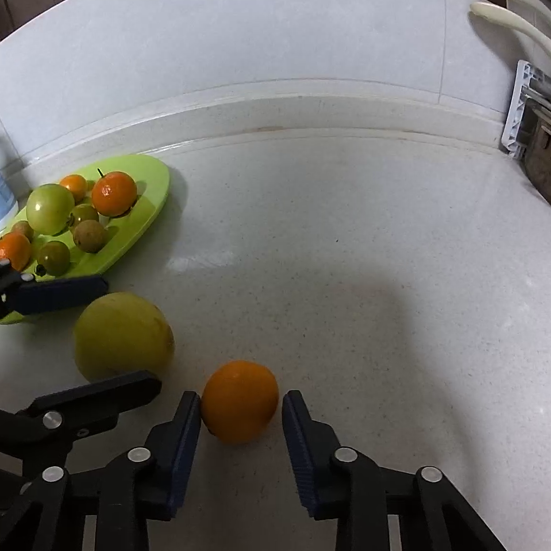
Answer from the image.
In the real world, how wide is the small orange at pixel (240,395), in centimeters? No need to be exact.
about 3 cm
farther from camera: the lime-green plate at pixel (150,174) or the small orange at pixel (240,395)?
the lime-green plate
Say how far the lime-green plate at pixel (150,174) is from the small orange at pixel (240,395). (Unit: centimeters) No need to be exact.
about 23 cm
